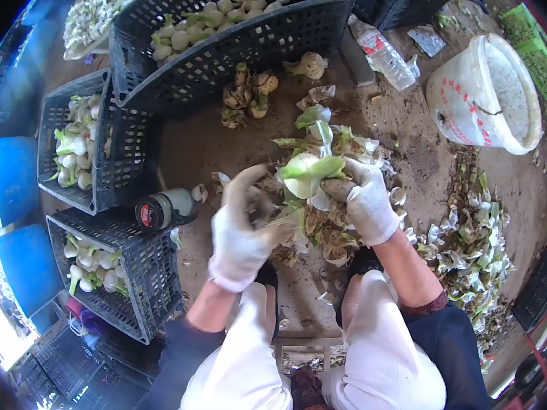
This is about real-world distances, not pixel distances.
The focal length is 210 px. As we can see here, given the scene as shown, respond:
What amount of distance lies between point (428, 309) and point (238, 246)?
0.287 metres

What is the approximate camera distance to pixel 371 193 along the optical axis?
8.76 inches

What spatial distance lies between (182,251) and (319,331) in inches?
19.34

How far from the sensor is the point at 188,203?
1.594ft

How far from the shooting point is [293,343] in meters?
0.573

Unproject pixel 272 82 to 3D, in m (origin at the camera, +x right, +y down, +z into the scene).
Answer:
(-0.004, -0.257, 0.391)

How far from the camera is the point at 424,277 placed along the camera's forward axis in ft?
0.747

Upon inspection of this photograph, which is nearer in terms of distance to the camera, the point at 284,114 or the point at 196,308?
the point at 196,308

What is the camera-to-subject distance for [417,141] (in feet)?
1.385

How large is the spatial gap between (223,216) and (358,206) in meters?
0.154

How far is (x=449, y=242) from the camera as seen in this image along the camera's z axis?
45.5 cm

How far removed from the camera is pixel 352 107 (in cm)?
42.6

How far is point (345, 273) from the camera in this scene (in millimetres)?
513

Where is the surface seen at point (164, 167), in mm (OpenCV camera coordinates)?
(-297, -103, 516)

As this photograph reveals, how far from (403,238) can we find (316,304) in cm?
40.1

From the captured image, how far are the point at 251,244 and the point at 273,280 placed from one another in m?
0.339

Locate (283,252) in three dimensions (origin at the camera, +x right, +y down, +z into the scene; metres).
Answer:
(0.025, 0.116, 0.506)

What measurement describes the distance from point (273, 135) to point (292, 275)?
356 millimetres

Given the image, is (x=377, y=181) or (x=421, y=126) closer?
(x=377, y=181)

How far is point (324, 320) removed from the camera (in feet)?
1.837
